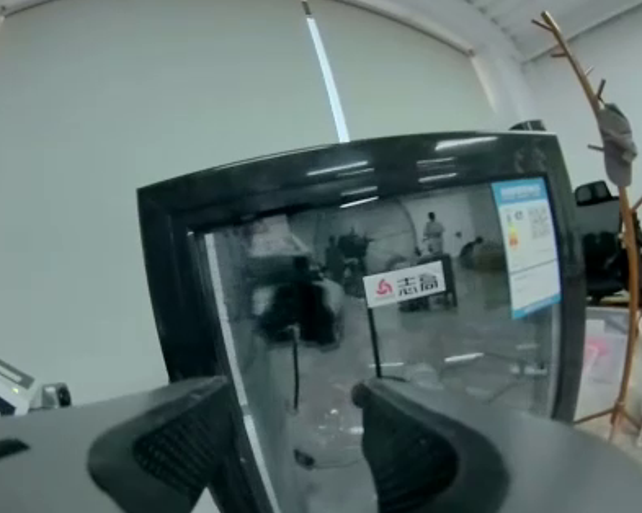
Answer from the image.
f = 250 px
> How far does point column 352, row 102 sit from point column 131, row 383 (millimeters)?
Approximately 1544mm.
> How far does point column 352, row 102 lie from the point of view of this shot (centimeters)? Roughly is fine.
Approximately 112cm.
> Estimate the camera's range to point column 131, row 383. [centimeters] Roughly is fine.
Approximately 67cm.
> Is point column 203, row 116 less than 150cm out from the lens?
Yes.
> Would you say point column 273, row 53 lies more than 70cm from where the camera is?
Yes.
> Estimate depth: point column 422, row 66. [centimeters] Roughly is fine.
Approximately 142cm.
